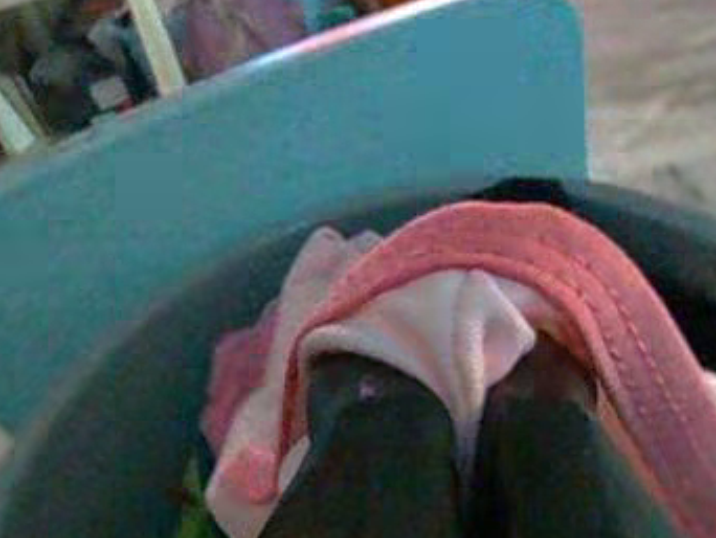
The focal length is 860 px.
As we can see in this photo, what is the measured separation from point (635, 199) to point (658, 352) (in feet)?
0.871

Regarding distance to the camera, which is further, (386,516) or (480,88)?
(480,88)

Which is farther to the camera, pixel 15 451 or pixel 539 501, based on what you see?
pixel 15 451

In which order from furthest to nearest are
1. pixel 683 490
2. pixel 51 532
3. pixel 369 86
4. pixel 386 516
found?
pixel 369 86 → pixel 51 532 → pixel 683 490 → pixel 386 516

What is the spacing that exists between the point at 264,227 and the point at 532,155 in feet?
0.486

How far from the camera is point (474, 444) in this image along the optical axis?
0.076 metres

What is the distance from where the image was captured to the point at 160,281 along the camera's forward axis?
1.386 feet

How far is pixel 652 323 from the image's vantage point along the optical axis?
0.096 meters

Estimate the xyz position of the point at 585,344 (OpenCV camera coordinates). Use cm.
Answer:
(2.4, 0.8, 9.0)

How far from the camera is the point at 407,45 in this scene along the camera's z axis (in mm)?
421

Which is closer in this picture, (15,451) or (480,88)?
(15,451)

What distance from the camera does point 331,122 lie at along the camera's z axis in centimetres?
42.4

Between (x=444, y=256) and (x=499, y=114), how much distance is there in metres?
0.363

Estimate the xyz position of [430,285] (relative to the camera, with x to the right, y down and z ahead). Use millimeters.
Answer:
(8, 2, 89)

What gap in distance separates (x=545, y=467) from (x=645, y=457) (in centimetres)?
3.5

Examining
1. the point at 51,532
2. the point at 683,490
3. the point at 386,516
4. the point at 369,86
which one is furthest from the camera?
the point at 369,86

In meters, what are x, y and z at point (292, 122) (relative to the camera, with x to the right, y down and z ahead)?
(-0.032, -0.071, 0.419)

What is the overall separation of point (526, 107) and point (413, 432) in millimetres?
397

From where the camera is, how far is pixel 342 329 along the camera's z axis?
8.9 cm

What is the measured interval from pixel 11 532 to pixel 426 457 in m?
0.286

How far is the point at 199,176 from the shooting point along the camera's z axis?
0.414 meters

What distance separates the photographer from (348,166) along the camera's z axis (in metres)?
0.432

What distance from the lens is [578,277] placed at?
0.307 feet
